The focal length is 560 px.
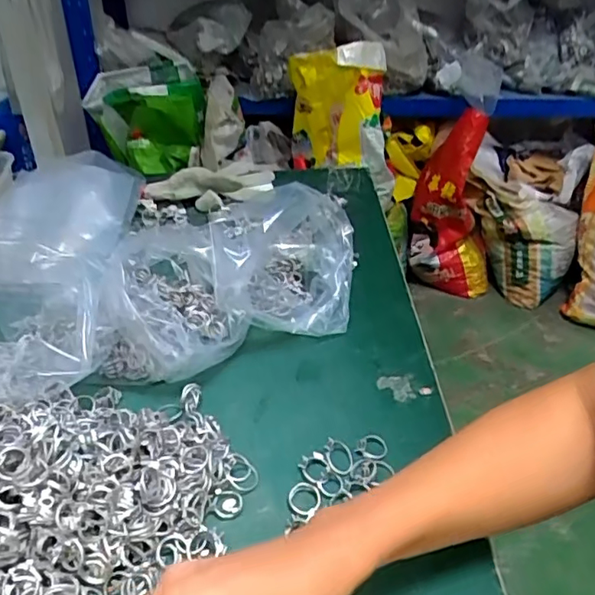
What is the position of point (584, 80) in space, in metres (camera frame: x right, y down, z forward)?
(0.901, -0.680, 1.765)

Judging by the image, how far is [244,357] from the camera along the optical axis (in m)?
0.509

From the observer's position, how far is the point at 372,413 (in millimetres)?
470

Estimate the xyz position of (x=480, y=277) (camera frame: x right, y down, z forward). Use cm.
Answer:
(60.7, -6.7, 186.3)

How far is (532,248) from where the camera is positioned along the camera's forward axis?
1791mm

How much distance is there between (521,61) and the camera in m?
1.777

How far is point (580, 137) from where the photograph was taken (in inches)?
80.48

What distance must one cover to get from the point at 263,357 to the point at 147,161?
1488 mm

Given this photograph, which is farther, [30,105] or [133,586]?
[30,105]

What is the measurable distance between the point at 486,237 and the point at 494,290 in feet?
0.588

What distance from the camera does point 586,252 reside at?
5.708ft

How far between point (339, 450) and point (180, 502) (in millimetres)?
126

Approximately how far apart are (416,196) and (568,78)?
0.626 m

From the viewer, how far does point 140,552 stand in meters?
0.358

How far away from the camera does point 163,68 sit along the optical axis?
1.741 metres

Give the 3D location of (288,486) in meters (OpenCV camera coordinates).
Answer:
(-0.006, 0.137, 0.409)

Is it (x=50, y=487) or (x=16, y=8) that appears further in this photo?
(x=16, y=8)

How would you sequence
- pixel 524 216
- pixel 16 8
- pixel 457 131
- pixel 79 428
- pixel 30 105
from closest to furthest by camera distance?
pixel 79 428 → pixel 16 8 → pixel 30 105 → pixel 457 131 → pixel 524 216

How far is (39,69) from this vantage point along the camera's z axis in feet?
2.233

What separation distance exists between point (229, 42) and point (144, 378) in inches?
61.19

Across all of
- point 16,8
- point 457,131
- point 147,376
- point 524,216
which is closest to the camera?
point 147,376

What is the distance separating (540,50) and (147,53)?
122.5 cm

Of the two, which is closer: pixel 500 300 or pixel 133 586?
pixel 133 586
